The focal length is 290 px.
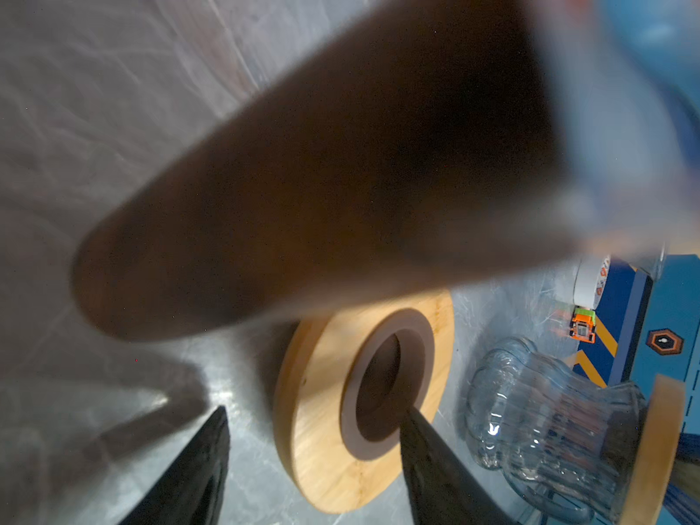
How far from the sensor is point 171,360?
86mm

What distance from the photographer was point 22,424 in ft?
0.207

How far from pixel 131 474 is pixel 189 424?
19mm

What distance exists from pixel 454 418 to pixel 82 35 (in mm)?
294

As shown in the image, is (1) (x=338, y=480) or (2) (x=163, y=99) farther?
(1) (x=338, y=480)

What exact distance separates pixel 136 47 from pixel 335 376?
0.344 feet

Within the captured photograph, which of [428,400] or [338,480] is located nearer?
[338,480]

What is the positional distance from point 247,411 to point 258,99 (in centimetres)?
10.4

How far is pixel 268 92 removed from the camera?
0.091 metres

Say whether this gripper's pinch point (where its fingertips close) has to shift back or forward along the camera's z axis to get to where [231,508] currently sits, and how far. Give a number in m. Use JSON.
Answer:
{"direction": "forward", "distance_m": 0.018}

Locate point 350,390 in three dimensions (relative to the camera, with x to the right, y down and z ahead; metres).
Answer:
(-0.001, 0.043, 0.107)

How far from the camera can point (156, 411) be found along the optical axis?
0.085m

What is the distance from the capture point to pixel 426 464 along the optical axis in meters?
0.079

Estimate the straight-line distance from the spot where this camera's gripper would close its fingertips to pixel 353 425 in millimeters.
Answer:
24

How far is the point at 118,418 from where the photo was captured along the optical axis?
78mm

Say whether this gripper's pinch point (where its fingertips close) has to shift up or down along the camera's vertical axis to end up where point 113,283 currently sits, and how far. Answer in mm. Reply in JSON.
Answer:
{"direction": "up", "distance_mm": 44}

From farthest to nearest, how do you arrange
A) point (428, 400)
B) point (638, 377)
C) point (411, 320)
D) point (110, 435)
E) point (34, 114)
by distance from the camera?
point (638, 377) → point (428, 400) → point (411, 320) → point (110, 435) → point (34, 114)

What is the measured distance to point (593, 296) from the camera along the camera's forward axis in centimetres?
50.3

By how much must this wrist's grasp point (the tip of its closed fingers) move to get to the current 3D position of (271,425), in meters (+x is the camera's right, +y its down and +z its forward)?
(-0.021, 0.013, 0.025)

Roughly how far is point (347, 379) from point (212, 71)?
0.102 meters

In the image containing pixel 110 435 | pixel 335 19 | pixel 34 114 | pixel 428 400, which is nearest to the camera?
pixel 34 114

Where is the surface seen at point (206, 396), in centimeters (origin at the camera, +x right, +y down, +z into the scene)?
(-4.9, 4.3, 9.6)

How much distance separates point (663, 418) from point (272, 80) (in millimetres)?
262

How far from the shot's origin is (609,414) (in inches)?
8.46

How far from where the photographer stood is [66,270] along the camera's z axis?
0.064 metres

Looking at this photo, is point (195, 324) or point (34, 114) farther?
point (195, 324)

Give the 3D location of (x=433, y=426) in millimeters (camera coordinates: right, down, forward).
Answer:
(60, 113, 228)
